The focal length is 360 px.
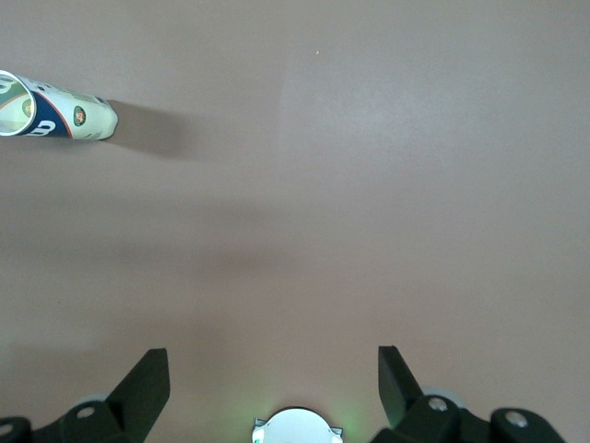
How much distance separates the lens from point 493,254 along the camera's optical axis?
65.5 cm

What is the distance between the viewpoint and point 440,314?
68.2 cm

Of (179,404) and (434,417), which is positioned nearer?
(434,417)

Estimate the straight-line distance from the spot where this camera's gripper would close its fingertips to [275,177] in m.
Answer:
0.500

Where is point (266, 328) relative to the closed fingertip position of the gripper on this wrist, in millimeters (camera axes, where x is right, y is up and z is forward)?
(-49, -147, 538)

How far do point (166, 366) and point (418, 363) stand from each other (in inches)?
26.02

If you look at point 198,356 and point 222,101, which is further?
point 198,356

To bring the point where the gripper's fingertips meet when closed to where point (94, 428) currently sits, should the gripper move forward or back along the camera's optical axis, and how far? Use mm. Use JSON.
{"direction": "back", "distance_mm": 67}

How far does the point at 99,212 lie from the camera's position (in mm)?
667

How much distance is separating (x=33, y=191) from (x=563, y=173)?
964 mm

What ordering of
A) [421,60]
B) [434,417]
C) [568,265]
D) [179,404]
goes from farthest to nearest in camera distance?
[179,404]
[568,265]
[421,60]
[434,417]

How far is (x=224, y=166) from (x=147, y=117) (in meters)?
0.161

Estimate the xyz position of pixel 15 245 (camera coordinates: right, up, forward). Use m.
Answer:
(-0.546, -0.043, 0.684)

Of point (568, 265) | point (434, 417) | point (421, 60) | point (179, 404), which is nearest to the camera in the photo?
point (434, 417)

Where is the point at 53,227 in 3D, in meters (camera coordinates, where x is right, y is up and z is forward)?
(-0.465, -0.009, 0.675)

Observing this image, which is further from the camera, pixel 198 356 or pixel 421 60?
pixel 198 356

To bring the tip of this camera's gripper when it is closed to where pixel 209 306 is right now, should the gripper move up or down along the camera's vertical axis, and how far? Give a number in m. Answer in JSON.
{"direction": "down", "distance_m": 0.104}

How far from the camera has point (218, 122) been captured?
62.7 centimetres

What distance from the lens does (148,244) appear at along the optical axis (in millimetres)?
676

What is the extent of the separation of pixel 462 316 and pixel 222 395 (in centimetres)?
50.6

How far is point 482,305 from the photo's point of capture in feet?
2.214

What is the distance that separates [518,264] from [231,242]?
535mm

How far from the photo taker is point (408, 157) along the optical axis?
2.057ft

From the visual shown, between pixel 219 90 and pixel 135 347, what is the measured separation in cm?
53.0

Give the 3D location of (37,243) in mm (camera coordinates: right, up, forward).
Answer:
(-502, -39, 683)

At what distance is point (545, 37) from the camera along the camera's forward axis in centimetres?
58.1

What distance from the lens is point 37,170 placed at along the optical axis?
655 mm
